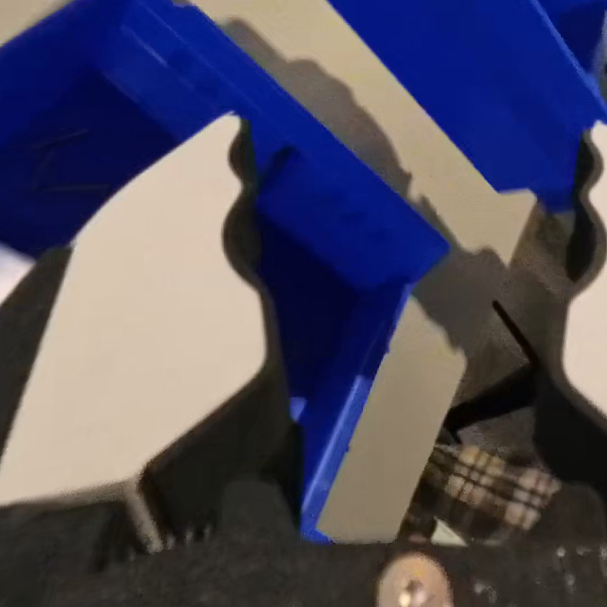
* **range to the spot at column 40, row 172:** 41.3 cm
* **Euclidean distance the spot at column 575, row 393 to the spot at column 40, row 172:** 40.4 cm
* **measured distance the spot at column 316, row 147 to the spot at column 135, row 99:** 13.8 cm
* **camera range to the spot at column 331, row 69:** 56.9 cm
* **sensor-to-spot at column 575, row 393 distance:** 7.0 cm
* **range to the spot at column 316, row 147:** 41.7 cm
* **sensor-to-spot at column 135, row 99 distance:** 45.1 cm
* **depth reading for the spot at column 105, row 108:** 44.4 cm
